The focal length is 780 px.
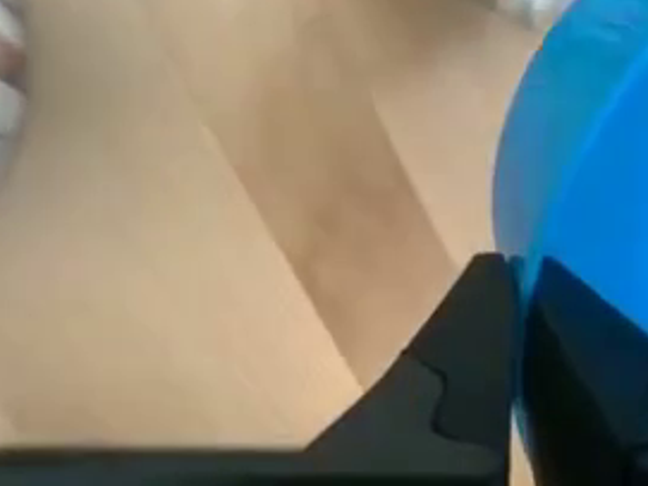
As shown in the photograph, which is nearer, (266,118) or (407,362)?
(407,362)

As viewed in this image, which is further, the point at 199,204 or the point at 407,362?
the point at 199,204

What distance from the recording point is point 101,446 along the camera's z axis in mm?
257

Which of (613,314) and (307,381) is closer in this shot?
(613,314)

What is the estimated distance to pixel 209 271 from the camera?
0.26 metres

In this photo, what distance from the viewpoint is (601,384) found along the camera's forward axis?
6.8cm

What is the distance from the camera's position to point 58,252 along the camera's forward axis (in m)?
0.25

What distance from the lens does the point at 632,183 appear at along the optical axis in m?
0.13

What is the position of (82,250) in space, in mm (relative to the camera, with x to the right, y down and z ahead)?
(-71, 1, 247)

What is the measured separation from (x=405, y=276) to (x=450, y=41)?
0.08 metres

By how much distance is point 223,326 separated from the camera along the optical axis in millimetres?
259

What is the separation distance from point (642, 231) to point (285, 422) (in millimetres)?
160

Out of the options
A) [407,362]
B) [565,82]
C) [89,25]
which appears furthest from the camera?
[89,25]

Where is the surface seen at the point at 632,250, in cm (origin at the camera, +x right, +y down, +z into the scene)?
(5.8, 0.2, 13.8)

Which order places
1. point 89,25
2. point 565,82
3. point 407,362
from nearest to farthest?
point 407,362
point 565,82
point 89,25

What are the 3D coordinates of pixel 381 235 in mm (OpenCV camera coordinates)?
(20, -3, 265)

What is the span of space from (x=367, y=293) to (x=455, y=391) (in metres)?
0.20

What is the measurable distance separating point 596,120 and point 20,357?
0.21 meters

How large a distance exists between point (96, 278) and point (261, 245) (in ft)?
0.16

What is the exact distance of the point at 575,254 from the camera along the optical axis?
0.434 feet

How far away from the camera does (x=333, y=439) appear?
0.06m

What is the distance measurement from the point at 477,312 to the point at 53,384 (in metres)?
0.20

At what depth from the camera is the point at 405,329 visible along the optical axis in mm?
271
